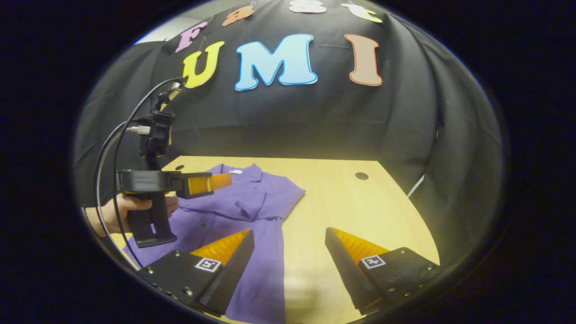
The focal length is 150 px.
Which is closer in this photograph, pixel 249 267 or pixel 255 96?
pixel 249 267

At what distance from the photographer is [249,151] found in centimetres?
67.5

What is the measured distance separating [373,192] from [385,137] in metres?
0.32

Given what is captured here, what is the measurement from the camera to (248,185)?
470 millimetres

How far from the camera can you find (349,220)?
1.075ft

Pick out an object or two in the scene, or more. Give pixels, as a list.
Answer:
- garment (252, 202)

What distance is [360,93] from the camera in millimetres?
463

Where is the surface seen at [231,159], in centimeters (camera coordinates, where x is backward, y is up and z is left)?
(-68.1, 3.9, 28.7)

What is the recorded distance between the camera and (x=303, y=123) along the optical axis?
1.866 feet

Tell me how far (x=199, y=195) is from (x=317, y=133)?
516 mm

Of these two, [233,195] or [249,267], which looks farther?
[233,195]

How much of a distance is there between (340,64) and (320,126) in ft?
1.04

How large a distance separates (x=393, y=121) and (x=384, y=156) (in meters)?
0.20

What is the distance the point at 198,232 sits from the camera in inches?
10.85

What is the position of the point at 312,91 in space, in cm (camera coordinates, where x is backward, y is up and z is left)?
(-48.4, 32.7, -9.0)

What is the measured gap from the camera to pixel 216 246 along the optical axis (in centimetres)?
9.7

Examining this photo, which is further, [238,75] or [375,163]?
[375,163]

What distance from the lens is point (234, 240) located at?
11.3 centimetres
